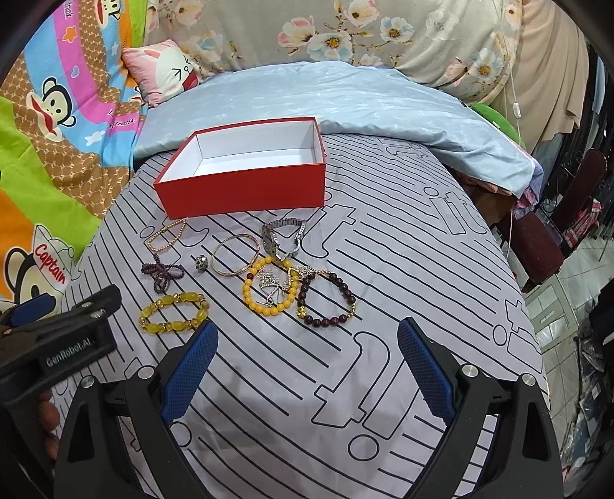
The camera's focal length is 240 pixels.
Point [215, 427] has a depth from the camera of 15 cm.
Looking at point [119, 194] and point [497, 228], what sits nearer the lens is point [119, 194].
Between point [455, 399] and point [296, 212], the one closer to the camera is point [455, 399].
